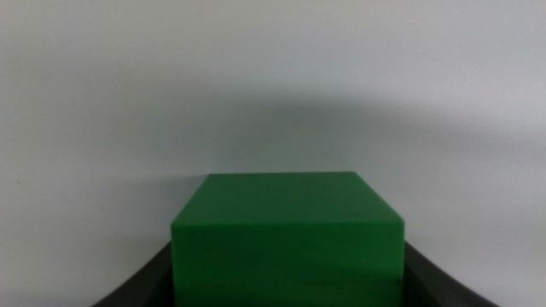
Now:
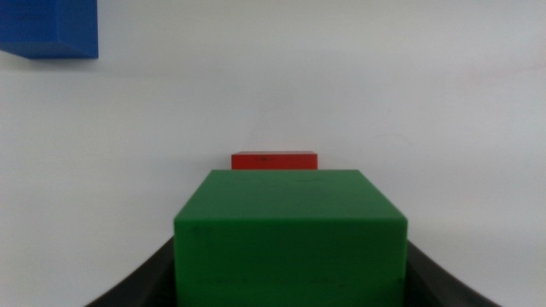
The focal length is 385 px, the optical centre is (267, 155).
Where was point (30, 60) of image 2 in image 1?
out of view
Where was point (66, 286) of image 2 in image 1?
out of view
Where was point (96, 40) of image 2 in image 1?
out of view
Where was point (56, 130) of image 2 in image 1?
out of view
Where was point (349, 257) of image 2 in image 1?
moved
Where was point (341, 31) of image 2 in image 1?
out of view
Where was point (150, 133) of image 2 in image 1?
out of view
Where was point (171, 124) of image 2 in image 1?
out of view
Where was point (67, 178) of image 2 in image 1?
out of view
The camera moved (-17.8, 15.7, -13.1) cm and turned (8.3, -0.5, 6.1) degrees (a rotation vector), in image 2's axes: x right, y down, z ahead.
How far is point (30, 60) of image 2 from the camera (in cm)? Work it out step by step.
Match in image 1: out of view, so can't triangulate
Depth by eye ~ 25.4 cm
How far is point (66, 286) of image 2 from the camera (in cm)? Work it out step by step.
Match in image 1: out of view, so can't triangulate
Depth by eye ~ 25.7 cm
